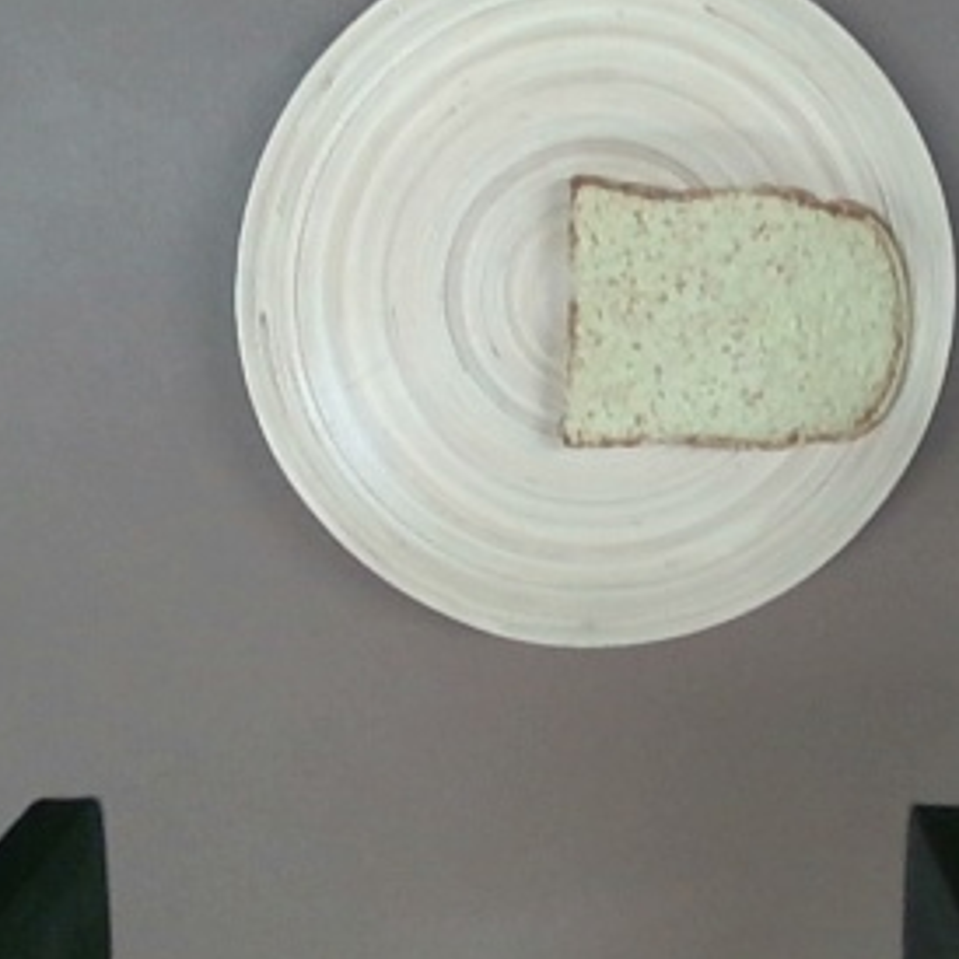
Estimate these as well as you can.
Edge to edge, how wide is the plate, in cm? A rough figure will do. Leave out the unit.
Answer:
30
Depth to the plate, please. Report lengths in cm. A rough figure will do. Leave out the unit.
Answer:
57
